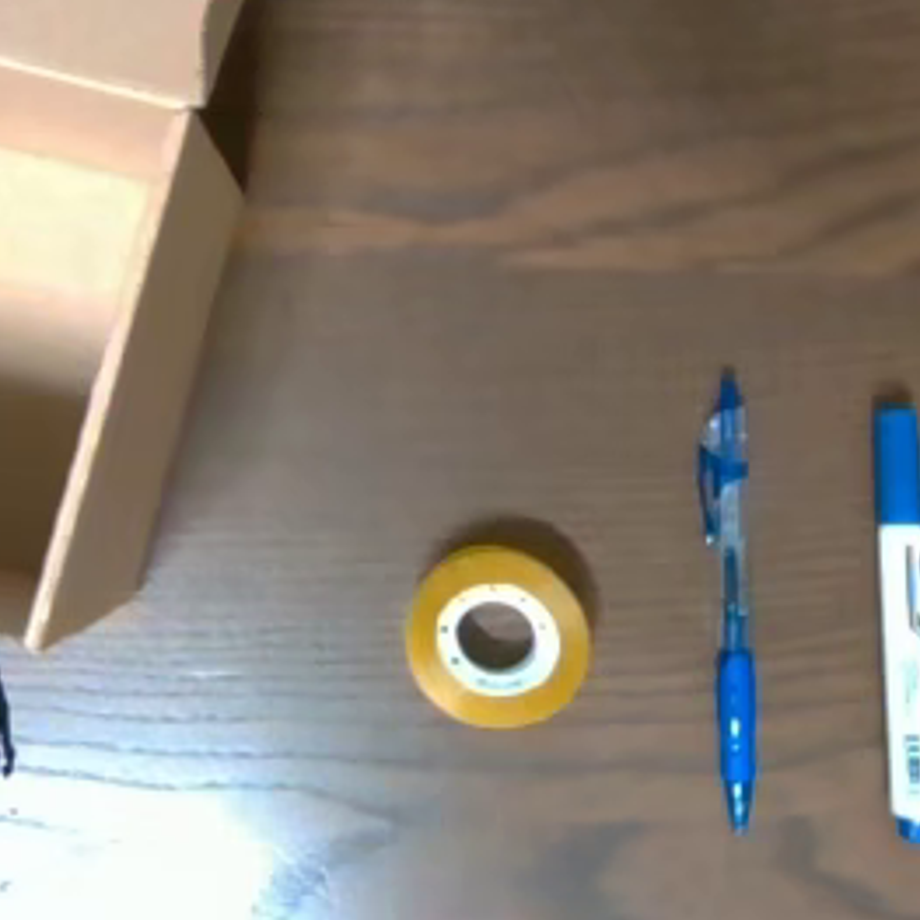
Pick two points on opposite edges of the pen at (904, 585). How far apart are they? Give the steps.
Actual span ≈ 13.9 cm
Endpoints: (896, 406), (916, 840)
Span in the image = √((916 − 896)² + (840 − 406)²) = 434 px
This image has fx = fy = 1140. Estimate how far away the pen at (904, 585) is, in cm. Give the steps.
Depth = focal length × actual span ÷ span in the image = 1140 × 13.9 ÷ 434 = 36.5 cm
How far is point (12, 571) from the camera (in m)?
0.341
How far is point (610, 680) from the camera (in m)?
0.370
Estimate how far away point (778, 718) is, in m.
0.375
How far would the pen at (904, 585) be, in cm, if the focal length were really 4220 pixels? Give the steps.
Depth = focal length × actual span ÷ span in the image = 4220 × 13.9 ÷ 434 = 135.2 cm
